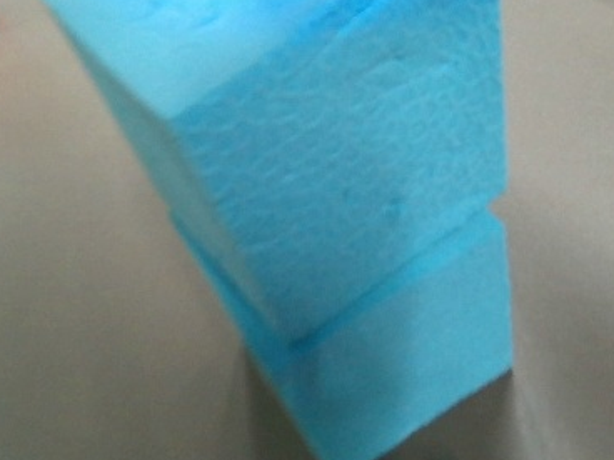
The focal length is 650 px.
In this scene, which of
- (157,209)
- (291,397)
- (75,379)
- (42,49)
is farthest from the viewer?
(42,49)

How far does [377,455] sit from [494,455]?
3.0 cm

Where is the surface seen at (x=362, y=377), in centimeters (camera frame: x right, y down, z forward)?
(1.2, 3.2, 14.0)

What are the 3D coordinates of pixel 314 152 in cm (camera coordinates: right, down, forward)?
(0.1, -1.2, 10.2)

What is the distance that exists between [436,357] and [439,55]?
0.075 metres

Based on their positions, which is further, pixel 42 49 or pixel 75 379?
pixel 42 49

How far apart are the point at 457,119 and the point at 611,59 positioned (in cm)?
17.5

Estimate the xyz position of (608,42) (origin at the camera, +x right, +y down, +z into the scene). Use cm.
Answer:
(12.3, -7.6, 26.1)

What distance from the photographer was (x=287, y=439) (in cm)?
18.0

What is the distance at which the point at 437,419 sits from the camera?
173 mm

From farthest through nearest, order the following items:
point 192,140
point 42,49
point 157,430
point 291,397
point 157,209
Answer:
point 42,49 → point 157,209 → point 157,430 → point 291,397 → point 192,140

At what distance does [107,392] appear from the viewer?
0.679ft

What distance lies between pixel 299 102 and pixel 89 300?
16.9cm

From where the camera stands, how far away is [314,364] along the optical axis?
0.422ft

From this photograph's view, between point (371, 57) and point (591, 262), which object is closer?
point (371, 57)

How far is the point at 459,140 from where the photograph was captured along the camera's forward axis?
0.385ft

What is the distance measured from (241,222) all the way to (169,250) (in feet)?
0.489

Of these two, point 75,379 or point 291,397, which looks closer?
point 291,397

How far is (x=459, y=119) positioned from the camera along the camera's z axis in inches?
4.50

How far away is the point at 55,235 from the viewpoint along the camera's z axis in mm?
268

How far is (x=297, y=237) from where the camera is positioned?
0.360ft

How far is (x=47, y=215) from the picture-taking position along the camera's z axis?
0.911 ft

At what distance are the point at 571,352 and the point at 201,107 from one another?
134 mm
